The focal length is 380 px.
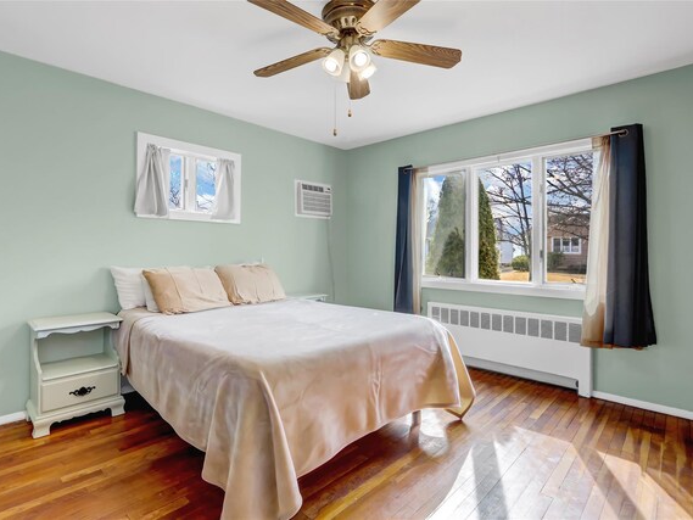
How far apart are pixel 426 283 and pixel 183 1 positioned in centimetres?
323

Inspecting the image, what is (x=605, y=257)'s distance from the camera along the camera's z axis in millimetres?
2943

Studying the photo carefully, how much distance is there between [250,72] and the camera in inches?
112

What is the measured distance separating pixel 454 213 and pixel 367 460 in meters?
2.76

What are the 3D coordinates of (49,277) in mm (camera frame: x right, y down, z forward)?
(-2151, 123, 2718)

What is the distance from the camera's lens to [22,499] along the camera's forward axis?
1767 mm

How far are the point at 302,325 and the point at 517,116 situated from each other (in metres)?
2.80

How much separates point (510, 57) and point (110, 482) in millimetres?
3507

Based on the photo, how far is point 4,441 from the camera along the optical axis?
7.58 feet

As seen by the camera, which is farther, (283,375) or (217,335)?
(217,335)

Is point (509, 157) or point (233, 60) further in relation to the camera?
point (509, 157)

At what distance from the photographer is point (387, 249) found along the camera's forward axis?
4585 mm

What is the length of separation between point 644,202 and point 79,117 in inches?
168

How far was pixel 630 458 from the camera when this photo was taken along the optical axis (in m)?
2.16

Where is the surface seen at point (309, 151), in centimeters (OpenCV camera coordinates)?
(-45, -132, 459)

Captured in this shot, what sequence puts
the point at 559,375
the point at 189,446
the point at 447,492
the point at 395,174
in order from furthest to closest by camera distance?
the point at 395,174, the point at 559,375, the point at 189,446, the point at 447,492

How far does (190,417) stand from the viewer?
186 centimetres

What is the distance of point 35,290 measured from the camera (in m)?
2.66

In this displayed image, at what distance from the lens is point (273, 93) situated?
10.5 ft

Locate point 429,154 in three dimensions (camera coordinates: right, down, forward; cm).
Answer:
(92, -117, 418)

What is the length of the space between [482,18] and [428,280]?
2.57 metres

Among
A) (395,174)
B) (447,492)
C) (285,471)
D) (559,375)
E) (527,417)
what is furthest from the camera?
(395,174)

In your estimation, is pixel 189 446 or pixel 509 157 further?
pixel 509 157
